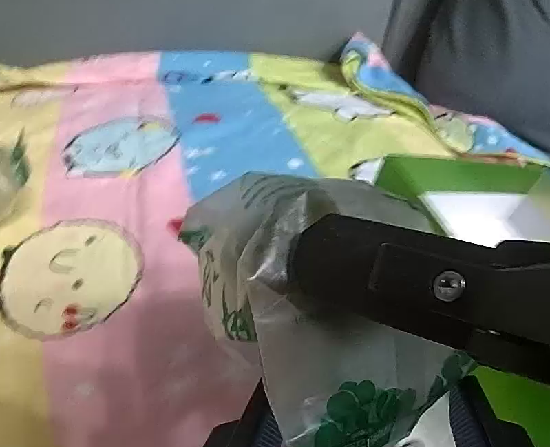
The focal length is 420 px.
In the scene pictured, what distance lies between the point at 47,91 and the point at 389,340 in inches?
19.47

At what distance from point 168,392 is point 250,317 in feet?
0.43

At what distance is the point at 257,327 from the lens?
96 mm

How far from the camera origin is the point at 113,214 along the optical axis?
29.7cm

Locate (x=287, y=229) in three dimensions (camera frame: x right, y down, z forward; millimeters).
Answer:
(3, 1, 100)

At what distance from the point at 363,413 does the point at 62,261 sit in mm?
229

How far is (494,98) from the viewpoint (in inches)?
21.76

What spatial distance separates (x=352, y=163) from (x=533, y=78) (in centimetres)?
36.6

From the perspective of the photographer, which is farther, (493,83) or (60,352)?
(493,83)

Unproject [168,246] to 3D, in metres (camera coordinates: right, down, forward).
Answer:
(-0.072, 0.014, 0.281)

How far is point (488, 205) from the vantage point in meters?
0.35

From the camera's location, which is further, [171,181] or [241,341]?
[171,181]

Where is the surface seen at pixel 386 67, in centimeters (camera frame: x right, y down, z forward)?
(14.9, -22.6, 56.5)

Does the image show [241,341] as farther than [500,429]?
Yes

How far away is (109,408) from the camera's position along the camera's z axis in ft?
0.63

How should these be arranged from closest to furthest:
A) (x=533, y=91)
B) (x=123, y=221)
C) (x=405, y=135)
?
(x=123, y=221) < (x=405, y=135) < (x=533, y=91)

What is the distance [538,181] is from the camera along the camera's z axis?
0.35 m

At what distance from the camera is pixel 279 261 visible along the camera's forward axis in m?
0.10

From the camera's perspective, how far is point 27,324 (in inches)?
8.54

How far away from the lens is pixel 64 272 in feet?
0.82

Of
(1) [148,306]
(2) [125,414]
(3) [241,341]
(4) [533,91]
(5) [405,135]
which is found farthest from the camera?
(4) [533,91]

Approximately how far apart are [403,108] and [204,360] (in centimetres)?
43.1

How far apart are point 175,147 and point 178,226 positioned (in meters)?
0.10
